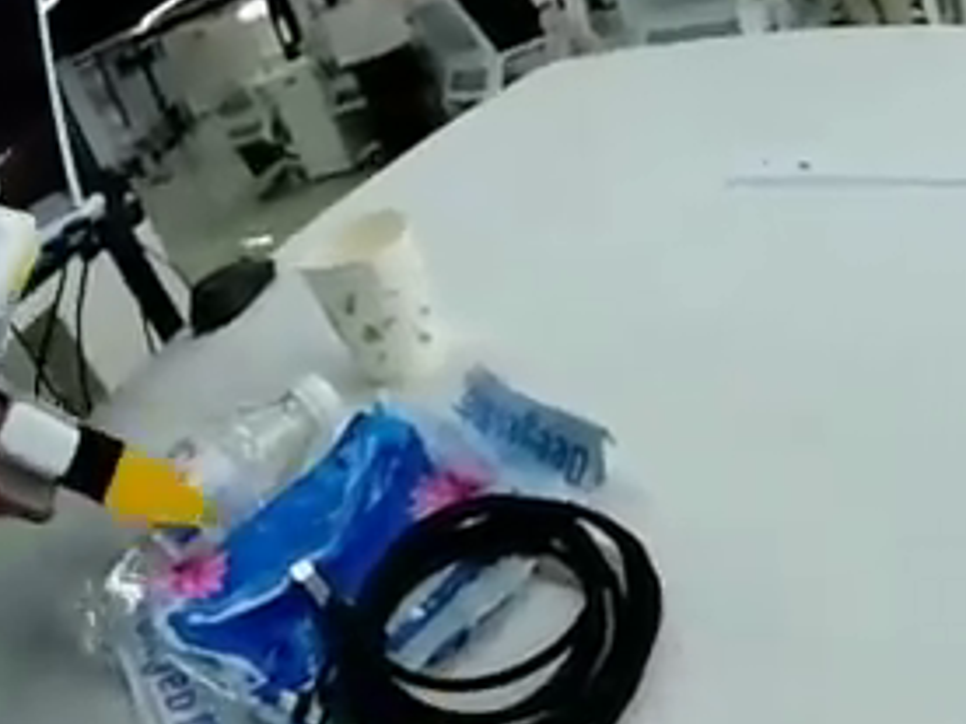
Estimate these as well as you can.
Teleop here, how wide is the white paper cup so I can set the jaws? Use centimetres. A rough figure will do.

6 cm.

